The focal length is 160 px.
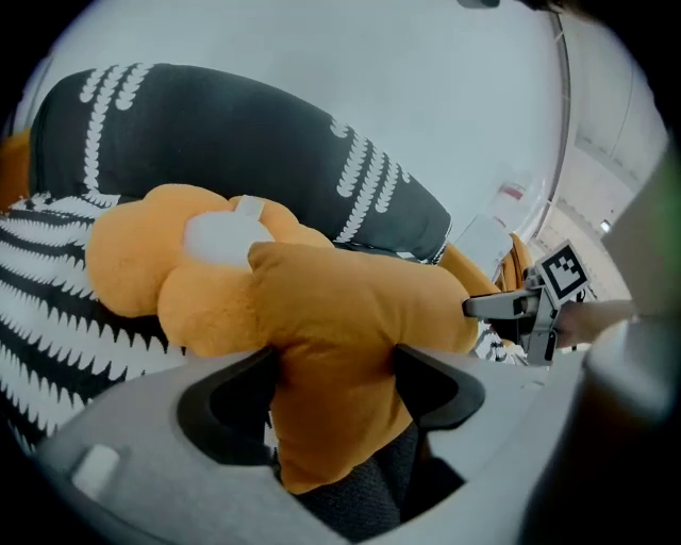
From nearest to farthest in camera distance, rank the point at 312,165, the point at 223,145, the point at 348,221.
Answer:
the point at 223,145 < the point at 312,165 < the point at 348,221

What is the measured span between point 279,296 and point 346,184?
0.348 m

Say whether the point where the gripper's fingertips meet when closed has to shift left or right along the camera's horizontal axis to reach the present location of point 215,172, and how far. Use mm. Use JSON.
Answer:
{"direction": "left", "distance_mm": 236}

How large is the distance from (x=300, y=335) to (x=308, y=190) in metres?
0.324

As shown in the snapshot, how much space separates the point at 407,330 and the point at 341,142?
1.231 ft

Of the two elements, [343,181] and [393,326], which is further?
[343,181]

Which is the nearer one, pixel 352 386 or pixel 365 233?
pixel 352 386

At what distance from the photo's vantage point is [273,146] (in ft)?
0.798

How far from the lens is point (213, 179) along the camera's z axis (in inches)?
8.84

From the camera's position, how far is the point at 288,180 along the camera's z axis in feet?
0.960

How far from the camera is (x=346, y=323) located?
0.274 feet

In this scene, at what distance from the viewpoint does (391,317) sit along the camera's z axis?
3.66 inches

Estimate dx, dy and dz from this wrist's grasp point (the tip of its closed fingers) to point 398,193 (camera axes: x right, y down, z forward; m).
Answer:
(0.162, -0.287, 0.328)

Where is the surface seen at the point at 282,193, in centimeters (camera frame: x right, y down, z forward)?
(-12.1, -16.2, 30.2)

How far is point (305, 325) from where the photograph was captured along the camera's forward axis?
0.271 feet

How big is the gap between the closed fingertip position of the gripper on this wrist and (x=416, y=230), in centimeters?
58.3

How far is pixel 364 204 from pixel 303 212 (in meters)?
0.164

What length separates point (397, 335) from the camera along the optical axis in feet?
0.301

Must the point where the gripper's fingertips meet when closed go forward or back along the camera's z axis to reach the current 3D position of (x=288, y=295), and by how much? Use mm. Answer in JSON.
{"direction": "back", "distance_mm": 22}

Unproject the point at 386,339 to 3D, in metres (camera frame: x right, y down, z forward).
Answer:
(0.026, 0.039, 0.087)

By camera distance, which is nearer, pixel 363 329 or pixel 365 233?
pixel 363 329

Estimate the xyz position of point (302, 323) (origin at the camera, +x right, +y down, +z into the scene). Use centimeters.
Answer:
(-2.1, 2.8, 8.3)

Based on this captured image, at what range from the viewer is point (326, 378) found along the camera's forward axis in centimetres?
7.5

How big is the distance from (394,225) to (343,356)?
0.498 meters

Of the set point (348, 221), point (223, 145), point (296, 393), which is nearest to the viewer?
point (296, 393)

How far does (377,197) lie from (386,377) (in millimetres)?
428

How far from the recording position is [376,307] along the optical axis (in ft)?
0.300
